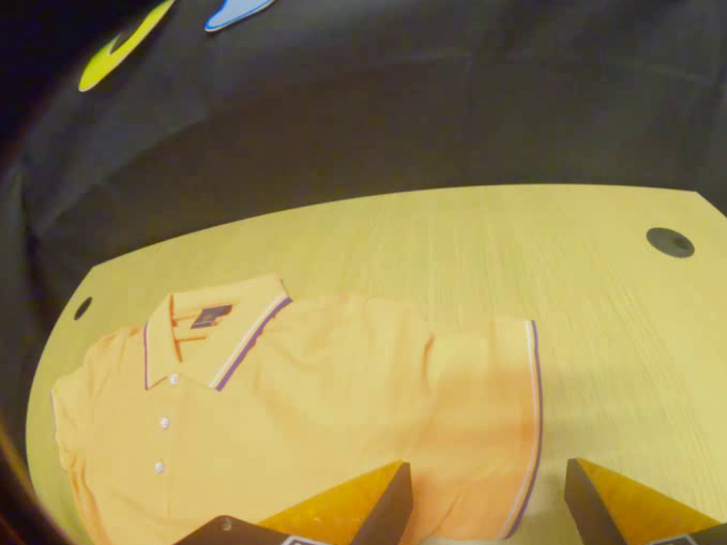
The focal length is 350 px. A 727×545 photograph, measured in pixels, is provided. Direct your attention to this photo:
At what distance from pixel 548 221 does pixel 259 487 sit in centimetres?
37.5

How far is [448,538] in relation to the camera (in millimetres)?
118

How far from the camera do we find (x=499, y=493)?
13.0cm

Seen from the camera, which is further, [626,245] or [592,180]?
[592,180]

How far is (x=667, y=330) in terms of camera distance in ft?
0.564

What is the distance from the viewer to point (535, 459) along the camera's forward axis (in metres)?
0.138

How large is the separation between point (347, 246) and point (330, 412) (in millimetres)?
210

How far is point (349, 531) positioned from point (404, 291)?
0.730 feet

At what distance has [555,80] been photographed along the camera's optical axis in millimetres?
307

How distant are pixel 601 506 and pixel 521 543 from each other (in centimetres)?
6.8

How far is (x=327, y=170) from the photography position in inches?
17.95

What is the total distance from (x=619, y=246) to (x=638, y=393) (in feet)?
0.610

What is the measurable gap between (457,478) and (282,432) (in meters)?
0.118

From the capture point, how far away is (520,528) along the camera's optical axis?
4.32 inches

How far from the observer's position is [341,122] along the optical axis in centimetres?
40.4

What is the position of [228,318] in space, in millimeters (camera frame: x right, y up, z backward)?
(-130, -42, -306)

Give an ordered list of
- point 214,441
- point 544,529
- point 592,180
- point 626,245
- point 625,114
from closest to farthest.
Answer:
point 544,529 → point 214,441 → point 626,245 → point 625,114 → point 592,180

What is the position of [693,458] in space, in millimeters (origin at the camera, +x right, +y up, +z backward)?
(171, -115, -94)

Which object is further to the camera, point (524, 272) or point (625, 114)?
point (625, 114)

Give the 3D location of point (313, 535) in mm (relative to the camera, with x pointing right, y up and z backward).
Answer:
(-26, -86, -76)

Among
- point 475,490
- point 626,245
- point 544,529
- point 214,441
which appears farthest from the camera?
point 626,245

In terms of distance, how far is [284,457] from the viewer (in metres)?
0.184

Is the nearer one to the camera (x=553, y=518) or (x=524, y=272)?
(x=553, y=518)
